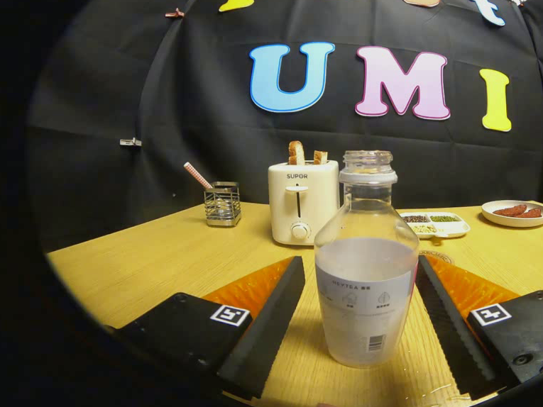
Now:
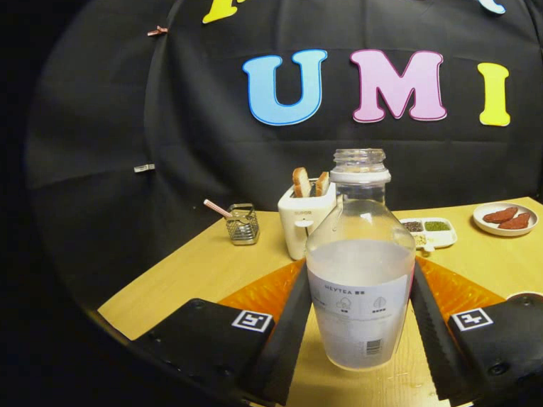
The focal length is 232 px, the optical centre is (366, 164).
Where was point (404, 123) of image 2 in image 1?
[407, 120]
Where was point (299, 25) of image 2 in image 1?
[310, 19]
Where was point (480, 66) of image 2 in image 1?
[482, 71]
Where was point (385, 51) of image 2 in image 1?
[391, 49]
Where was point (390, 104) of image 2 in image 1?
[393, 100]
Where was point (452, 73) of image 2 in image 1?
[455, 75]
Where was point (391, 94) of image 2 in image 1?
[395, 90]
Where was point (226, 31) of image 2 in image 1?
[240, 20]
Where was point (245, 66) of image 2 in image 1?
[253, 52]
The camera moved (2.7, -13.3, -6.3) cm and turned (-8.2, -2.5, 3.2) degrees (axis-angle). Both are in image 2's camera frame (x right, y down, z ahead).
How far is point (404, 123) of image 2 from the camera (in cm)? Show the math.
Match in image 1: (407, 120)
Lens distortion: too large to triangulate
Depth: about 81.3 cm
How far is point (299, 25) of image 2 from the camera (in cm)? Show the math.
Match in image 1: (310, 19)
Lens distortion: too large to triangulate
Depth: about 69.2 cm
